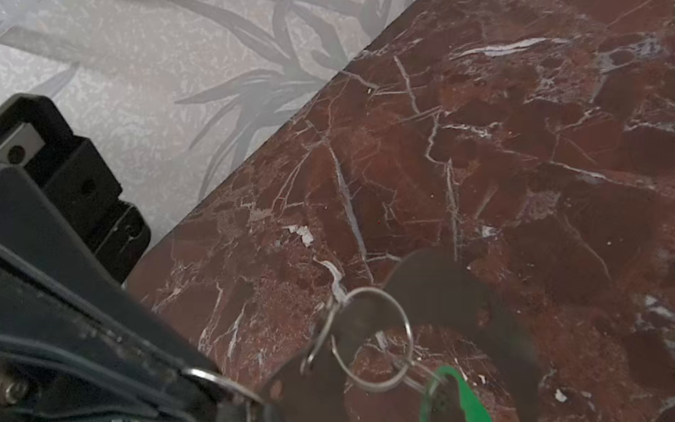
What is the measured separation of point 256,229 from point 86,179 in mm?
413

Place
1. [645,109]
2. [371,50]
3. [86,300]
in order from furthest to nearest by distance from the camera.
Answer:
[371,50] → [645,109] → [86,300]

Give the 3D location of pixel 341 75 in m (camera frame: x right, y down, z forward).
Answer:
(0.002, -0.187, 0.696)

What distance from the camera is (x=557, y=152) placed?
41.8 centimetres

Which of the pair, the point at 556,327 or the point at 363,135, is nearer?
the point at 556,327

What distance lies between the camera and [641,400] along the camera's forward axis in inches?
11.61

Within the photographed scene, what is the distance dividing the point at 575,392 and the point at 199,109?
0.57m

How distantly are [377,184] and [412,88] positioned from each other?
0.459ft

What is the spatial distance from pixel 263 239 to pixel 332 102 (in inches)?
8.56

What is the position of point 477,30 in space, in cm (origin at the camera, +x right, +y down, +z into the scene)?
(15.8, -19.9, 58.0)

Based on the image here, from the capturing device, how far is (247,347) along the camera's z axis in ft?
1.49

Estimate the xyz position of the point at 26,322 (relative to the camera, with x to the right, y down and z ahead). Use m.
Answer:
(-0.069, 0.023, 0.097)

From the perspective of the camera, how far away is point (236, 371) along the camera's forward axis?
1.456ft

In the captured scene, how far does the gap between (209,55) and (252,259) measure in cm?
32.0

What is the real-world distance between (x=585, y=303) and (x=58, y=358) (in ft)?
1.04

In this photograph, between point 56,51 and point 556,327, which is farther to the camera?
point 56,51

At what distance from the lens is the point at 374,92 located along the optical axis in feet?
2.01

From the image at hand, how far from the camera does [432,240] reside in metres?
0.42

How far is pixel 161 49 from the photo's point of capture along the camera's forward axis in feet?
2.11

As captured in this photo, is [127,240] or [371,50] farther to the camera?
[371,50]

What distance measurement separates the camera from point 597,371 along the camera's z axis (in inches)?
12.28

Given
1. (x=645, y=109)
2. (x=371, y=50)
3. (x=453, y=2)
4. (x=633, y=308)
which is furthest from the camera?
(x=371, y=50)

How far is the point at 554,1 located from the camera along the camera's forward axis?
21.27 inches
